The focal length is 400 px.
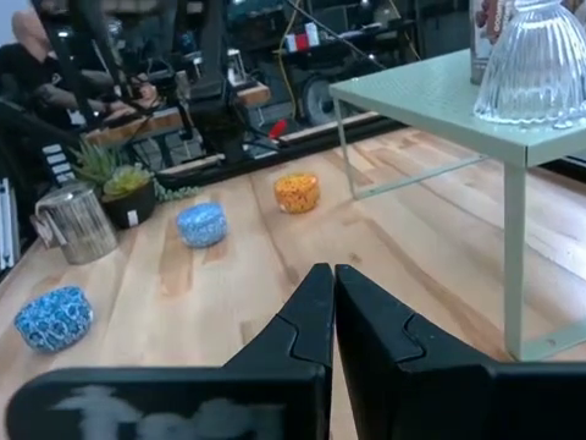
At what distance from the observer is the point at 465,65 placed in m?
0.41

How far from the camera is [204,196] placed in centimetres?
67.7

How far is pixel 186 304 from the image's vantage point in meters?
0.40

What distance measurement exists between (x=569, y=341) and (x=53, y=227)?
22.44 inches

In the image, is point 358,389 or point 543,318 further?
point 543,318

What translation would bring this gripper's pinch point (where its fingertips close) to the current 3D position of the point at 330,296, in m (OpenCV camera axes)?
(-0.005, -0.002, -0.025)

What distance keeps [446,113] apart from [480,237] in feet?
0.57

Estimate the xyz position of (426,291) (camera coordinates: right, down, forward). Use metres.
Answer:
(0.115, 0.062, 0.339)

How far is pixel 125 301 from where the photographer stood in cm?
43.8

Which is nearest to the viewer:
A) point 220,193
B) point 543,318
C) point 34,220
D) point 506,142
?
point 506,142

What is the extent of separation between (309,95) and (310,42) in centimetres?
109.9

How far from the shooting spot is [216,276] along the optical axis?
43.8cm

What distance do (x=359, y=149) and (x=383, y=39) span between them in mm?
4461

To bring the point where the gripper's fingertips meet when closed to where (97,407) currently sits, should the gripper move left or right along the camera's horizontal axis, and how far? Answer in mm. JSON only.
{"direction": "left", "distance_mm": 30}

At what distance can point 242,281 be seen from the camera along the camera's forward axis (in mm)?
419

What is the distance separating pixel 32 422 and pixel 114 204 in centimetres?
61.3

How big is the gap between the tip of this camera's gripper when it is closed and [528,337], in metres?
0.23

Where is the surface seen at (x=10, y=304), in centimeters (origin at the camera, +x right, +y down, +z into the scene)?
(-34.7, 10.4, 49.1)

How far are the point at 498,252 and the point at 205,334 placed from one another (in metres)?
0.28

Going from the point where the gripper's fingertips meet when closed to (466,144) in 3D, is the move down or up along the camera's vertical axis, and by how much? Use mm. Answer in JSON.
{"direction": "up", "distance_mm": 64}

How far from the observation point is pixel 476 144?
228 mm

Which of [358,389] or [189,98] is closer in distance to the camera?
[358,389]

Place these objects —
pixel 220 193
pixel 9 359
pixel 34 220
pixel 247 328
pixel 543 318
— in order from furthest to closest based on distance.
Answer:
pixel 220 193 → pixel 34 220 → pixel 9 359 → pixel 247 328 → pixel 543 318

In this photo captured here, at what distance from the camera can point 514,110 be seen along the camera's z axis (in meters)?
0.22

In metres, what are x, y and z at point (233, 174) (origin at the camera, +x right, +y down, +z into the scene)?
(-0.108, -0.084, 0.729)

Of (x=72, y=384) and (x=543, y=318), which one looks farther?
(x=543, y=318)

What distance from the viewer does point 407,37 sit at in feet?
15.24
